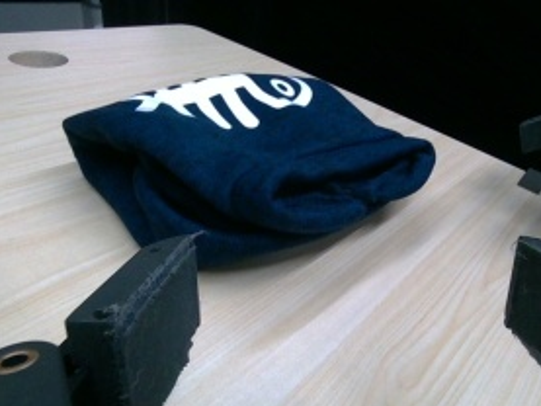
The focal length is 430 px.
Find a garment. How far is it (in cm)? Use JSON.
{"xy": [243, 161], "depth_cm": 21.9}
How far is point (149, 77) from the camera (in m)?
0.42
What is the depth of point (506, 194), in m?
0.37
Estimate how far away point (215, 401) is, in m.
0.17
